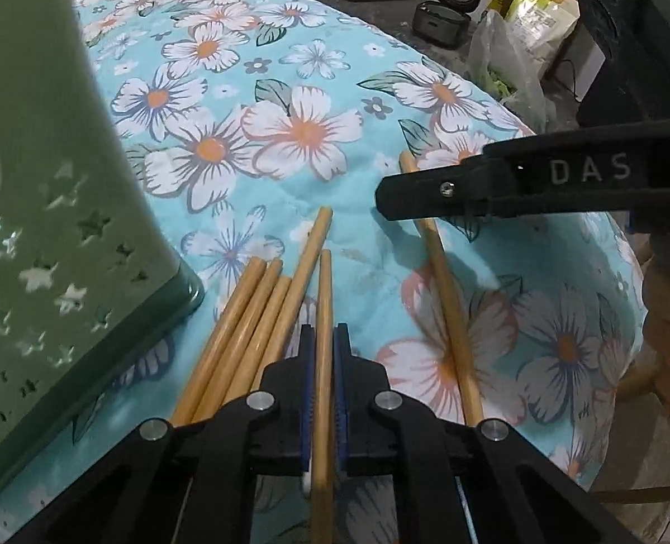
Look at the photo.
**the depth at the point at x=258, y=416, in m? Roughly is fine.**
About 0.07 m.

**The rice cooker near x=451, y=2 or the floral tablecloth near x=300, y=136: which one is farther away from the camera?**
The rice cooker is further away.

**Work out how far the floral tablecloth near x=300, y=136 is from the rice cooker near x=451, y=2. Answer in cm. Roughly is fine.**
My estimate is 168 cm.

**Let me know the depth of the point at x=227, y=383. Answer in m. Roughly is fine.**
Maybe 0.11 m.

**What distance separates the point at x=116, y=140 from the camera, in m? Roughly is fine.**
The depth is 0.06 m.

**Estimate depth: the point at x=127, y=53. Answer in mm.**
185 mm or so.

